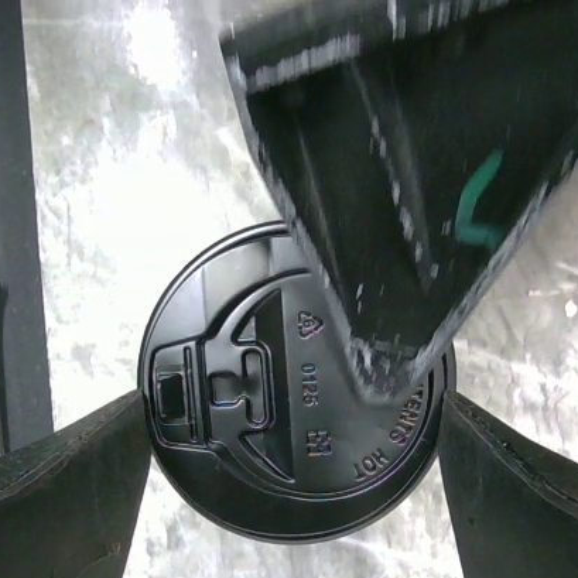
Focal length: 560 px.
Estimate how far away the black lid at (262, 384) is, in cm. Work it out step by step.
True size ≈ 8.2 cm
Opposite edges: (157, 305), (407, 493)
Apparent size = √((407 - 157)² + (493 - 305)²) = 313 px
Distance = focal length × true size / apparent size = 560 × 8.2 / 313 = 14.7 cm
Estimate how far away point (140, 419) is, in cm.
13.6
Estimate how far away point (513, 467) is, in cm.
9.3
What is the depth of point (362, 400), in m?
0.144
